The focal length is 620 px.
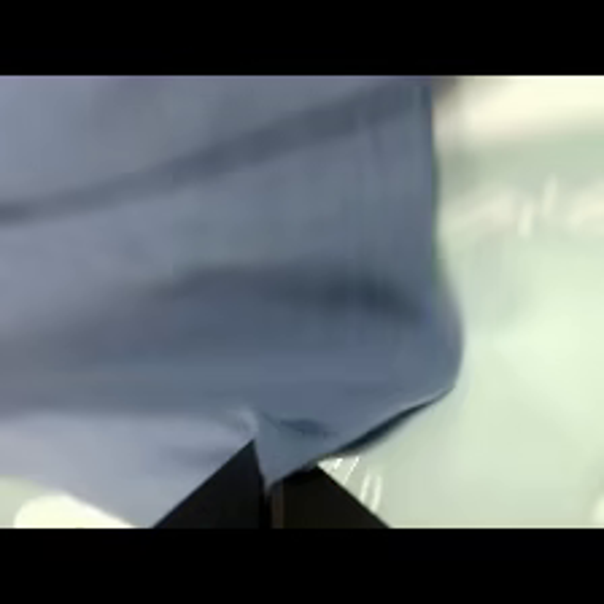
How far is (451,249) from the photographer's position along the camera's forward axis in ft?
0.63

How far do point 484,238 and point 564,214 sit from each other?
0.90 inches

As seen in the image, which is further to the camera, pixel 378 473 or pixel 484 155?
pixel 378 473

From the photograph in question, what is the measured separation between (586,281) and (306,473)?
95mm

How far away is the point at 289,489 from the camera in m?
0.15

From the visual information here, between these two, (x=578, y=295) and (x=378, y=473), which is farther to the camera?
(x=378, y=473)

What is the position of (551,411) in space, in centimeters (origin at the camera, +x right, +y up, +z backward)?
(9.2, -2.4, -19.7)

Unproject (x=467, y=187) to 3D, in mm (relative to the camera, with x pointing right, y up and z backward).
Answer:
(60, 43, -180)

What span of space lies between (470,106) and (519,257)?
45 millimetres

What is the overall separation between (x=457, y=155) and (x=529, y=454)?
0.10 meters

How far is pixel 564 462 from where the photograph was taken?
0.664ft

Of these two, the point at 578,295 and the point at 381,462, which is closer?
the point at 578,295

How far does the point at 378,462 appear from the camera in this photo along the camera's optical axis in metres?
0.25

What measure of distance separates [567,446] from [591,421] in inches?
0.50

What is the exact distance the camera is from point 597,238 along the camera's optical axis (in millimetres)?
167

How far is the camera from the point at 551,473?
0.21m

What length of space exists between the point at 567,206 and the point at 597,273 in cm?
2.1

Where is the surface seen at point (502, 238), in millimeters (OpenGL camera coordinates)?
(70, 28, -181)

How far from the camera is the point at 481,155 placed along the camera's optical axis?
0.17 m

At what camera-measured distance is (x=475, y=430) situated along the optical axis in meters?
0.22

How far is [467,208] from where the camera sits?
0.18 meters
